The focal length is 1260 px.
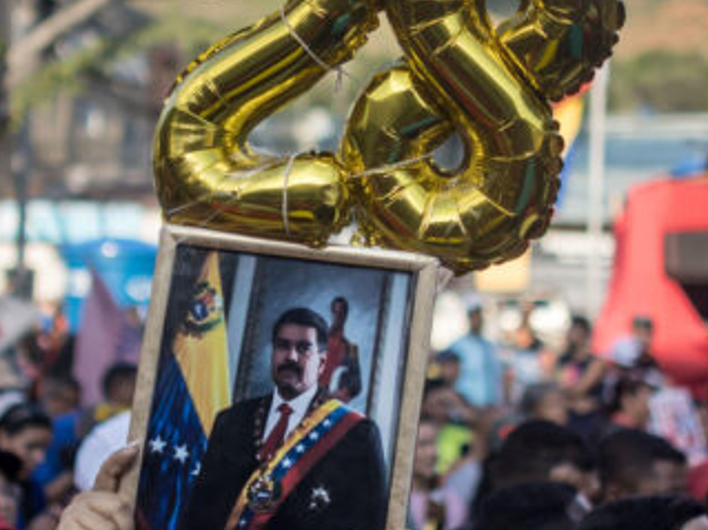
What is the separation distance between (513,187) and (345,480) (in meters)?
0.57

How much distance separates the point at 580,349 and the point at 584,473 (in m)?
6.82

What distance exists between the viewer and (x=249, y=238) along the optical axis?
6.91 ft

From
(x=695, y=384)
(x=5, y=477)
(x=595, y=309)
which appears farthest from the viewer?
(x=595, y=309)

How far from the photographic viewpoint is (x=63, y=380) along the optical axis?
8987 millimetres

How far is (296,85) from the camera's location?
7.39 ft

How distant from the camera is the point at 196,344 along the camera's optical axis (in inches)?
82.2

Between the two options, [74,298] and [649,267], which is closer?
[649,267]

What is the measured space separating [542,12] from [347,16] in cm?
33

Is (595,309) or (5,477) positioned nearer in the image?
(5,477)

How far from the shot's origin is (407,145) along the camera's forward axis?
7.29 feet

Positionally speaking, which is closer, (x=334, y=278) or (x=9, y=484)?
(x=334, y=278)

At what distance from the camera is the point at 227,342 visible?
2.10 metres

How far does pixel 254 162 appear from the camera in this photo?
218 cm

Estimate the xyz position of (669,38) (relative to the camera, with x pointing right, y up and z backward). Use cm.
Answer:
(1838, 1320, -7448)

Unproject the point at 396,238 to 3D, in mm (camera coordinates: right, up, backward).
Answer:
(72, 45, -2172)

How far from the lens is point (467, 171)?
7.18 feet

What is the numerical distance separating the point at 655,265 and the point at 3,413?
5020 mm

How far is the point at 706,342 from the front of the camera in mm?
9284

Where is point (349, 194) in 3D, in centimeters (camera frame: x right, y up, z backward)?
(-1, 12, -217)

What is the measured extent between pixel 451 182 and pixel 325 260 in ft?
0.89

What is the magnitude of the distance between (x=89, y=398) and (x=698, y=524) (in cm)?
727

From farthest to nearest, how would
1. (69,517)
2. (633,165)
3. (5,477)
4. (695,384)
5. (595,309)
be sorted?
1. (633,165)
2. (595,309)
3. (695,384)
4. (5,477)
5. (69,517)
